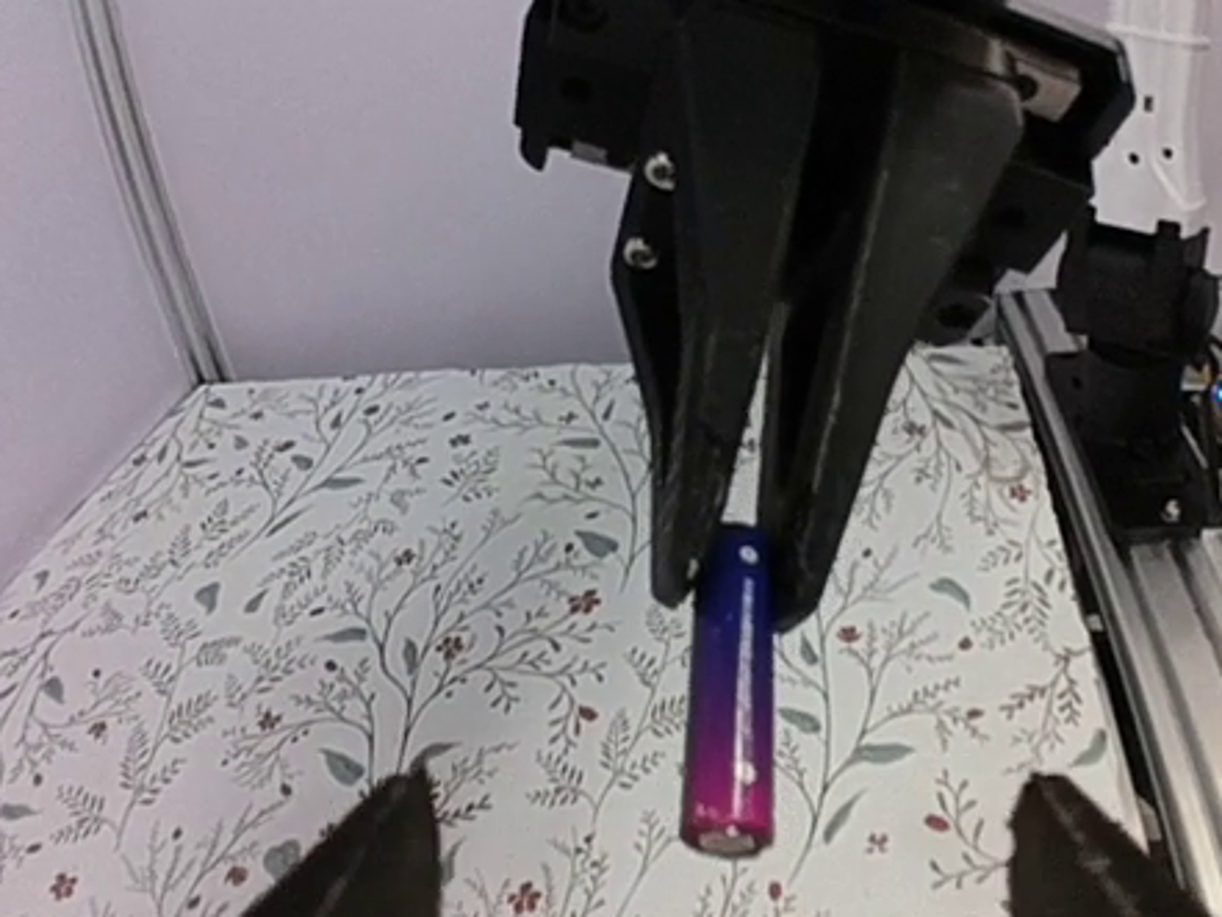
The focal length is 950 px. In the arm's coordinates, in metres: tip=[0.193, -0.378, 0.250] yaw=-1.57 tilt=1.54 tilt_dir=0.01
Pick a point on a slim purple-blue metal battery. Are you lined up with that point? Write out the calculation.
Slim purple-blue metal battery: at (724, 821)
Spot straight below the gripper: (724, 823)
Error right in the image ≈ 0.000 m
Error up in the image ≈ -0.003 m
Image right, in the arm's axes = (cos(yaw), sin(yaw)) = (cos(-1.57), sin(-1.57)) = (0.001, -1.000)
Image up, in the arm's axes = (-sin(yaw), cos(yaw)) = (1.000, 0.001)
Move = error right × image right + error up × image up = 0.000 × (0.001, -1.000) + (-0.003) × (1.000, 0.001) = (-0.003, 0.000) m
New position = tip + move = (0.193, -0.378) + (-0.003, 0.000) = (0.190, -0.378) m
Distance to move = √((-0.003)² + 0.000²) = 0.003 m
Lined up (within 0.02 m)? 0.003 < 0.02, so yes
